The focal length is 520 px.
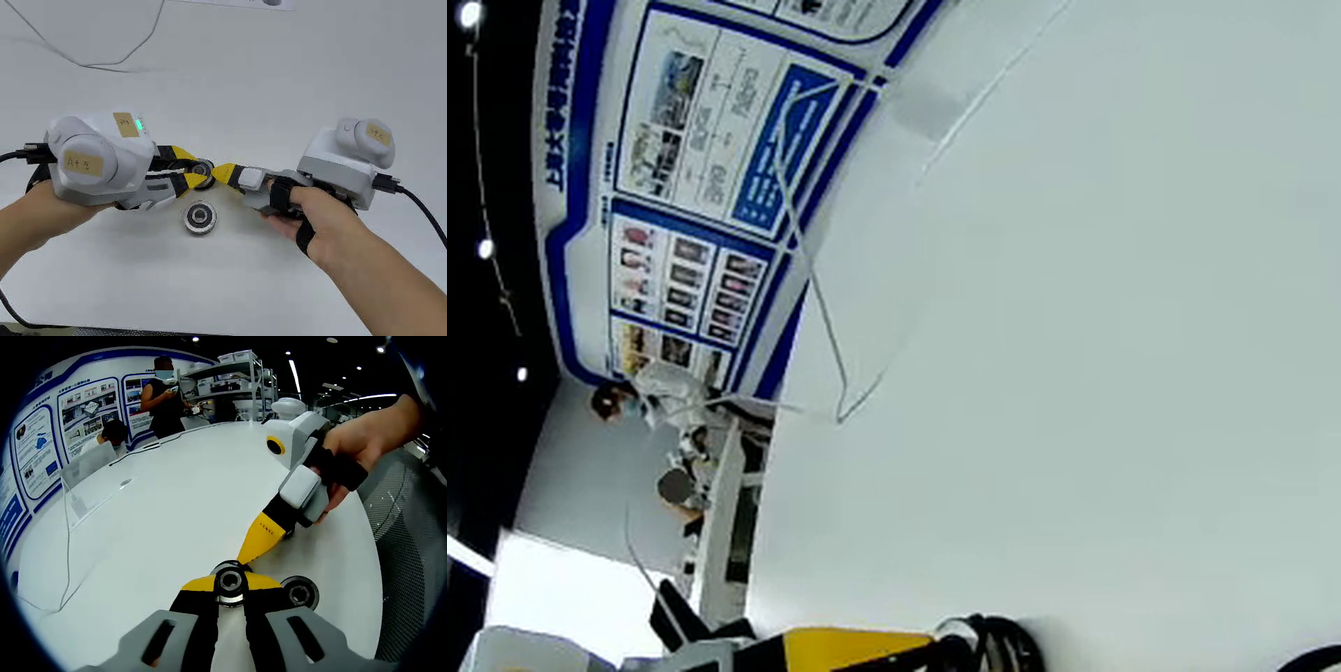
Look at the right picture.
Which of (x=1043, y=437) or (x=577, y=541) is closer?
(x=1043, y=437)

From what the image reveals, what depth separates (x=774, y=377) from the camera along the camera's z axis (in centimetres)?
386.7

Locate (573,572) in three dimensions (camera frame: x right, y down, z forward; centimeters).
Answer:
(-263.5, 166.7, 321.9)

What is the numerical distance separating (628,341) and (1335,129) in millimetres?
4126

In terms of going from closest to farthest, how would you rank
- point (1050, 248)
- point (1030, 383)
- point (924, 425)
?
point (1030, 383), point (1050, 248), point (924, 425)

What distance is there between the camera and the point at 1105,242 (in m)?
0.17

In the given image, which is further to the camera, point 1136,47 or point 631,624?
point 631,624

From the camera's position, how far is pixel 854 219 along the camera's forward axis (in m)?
0.74

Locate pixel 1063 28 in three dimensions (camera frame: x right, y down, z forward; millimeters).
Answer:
(99, -210, 288)

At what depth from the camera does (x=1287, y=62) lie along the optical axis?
106mm

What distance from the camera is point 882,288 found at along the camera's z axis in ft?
1.42

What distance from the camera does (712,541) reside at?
6.086 feet

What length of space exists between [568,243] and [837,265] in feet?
9.86

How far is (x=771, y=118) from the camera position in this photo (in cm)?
226.1

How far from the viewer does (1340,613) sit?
53 mm

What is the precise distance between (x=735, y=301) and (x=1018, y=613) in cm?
332.3

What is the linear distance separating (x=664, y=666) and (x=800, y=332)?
68.3 cm

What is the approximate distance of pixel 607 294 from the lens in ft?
10.57

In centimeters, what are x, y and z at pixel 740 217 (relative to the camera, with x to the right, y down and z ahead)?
(-85.8, -67.4, 274.0)

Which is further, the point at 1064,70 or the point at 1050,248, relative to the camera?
the point at 1064,70

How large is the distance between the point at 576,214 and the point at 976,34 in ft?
9.82

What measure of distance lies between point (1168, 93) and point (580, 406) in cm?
479.2

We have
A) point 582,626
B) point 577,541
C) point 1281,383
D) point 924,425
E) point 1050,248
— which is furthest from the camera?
point 577,541
